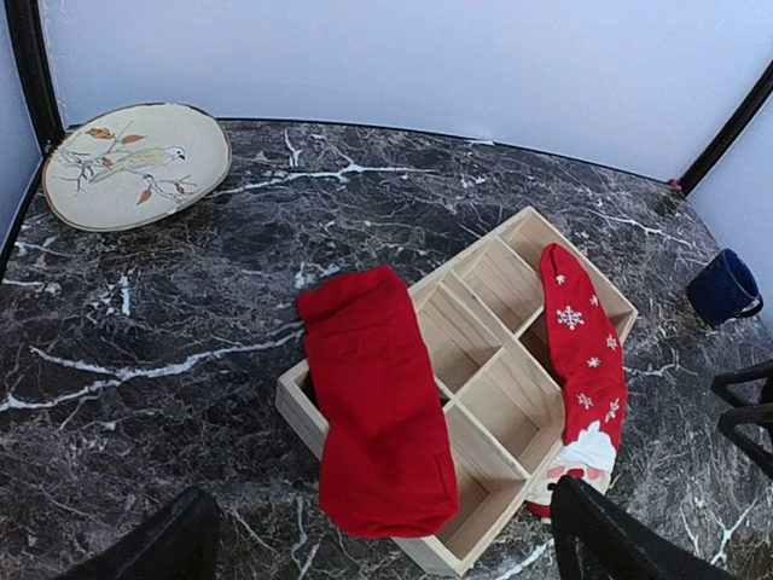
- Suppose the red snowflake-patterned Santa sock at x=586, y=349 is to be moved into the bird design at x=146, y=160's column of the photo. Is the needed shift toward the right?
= no
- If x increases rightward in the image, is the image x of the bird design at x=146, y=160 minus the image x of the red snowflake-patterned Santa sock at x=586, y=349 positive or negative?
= negative
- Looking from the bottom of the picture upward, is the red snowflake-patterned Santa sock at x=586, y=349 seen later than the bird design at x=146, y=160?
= no
